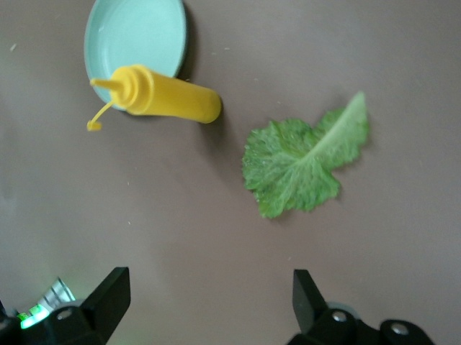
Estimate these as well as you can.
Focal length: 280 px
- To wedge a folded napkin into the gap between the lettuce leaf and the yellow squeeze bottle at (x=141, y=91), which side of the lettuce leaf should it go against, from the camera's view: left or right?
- left
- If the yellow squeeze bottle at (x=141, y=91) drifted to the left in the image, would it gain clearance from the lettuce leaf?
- yes
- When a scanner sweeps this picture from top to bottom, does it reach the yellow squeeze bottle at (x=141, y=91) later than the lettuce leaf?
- no
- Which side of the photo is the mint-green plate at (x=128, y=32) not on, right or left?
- right
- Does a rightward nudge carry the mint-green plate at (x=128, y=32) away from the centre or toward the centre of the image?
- toward the centre
